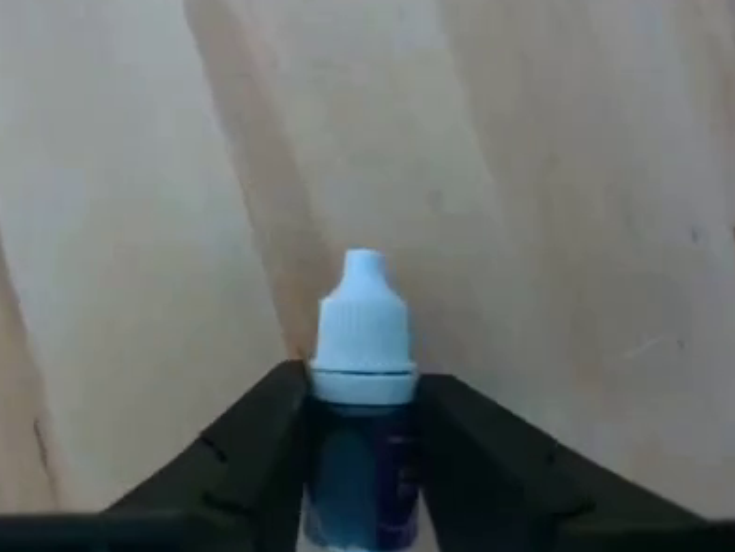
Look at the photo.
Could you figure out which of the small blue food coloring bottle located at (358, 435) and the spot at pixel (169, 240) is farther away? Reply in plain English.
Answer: Of the small blue food coloring bottle located at (358, 435) and the spot at pixel (169, 240), the one farther from the camera is the spot at pixel (169, 240).
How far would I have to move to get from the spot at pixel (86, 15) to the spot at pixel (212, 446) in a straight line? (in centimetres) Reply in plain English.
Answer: Between the spot at pixel (86, 15) and the spot at pixel (212, 446), the distance is 9.6 centimetres.
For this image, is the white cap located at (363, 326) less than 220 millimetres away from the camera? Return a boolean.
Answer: true
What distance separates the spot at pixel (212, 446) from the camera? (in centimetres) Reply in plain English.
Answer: Along the camera's viewing axis, the spot at pixel (212, 446) is 7.1 centimetres out.
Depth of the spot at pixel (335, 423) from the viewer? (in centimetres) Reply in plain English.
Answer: From the viewpoint of this photo, the spot at pixel (335, 423) is 9.5 centimetres away.
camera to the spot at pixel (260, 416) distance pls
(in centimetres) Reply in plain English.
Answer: Seen from the camera, the spot at pixel (260, 416) lies at a depth of 8.1 centimetres.
